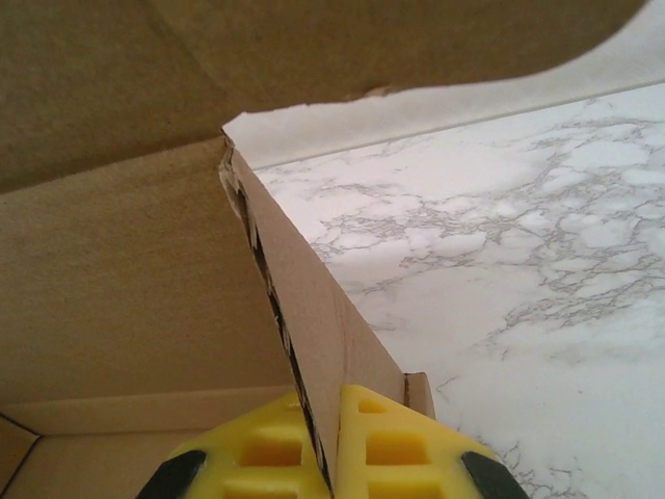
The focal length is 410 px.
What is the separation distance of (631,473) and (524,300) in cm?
10.3

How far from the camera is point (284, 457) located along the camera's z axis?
2.84 inches

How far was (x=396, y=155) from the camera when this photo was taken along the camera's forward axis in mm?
434

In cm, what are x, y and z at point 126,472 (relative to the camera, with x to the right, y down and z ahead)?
(-12.1, 12.9, 23.9)

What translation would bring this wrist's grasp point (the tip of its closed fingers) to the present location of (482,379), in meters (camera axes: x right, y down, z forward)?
(0.082, 0.034, 0.132)

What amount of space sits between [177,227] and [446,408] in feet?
0.592

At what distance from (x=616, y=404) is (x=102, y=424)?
0.945 feet

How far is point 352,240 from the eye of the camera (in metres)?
0.349

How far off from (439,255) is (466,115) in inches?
9.18

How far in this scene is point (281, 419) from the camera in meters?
0.075

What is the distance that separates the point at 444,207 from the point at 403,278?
0.084m

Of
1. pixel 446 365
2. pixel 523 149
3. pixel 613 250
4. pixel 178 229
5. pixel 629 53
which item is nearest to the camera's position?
pixel 178 229

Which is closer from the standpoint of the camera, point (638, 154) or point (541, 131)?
point (638, 154)

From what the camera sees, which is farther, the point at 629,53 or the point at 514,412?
the point at 629,53

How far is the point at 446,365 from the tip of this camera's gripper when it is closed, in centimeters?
16.2

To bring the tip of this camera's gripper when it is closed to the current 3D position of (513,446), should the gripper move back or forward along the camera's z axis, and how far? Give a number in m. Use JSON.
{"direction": "forward", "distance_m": 0.103}

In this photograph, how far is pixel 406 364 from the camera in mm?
246

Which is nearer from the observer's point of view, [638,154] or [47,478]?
[47,478]

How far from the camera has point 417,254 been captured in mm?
313

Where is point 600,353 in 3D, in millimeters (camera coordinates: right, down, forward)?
(143, 54, 216)

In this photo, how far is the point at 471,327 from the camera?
0.825 ft

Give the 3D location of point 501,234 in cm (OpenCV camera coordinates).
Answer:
(12.5, -1.4, 30.2)

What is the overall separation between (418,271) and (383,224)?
6.9 centimetres

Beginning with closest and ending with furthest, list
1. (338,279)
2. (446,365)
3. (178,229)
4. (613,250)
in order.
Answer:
1. (178,229)
2. (446,365)
3. (613,250)
4. (338,279)

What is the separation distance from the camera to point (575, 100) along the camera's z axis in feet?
1.357

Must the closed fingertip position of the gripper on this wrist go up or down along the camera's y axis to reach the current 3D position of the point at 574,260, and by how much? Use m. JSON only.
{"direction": "up", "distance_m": 0.031}

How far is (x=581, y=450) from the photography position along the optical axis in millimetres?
186
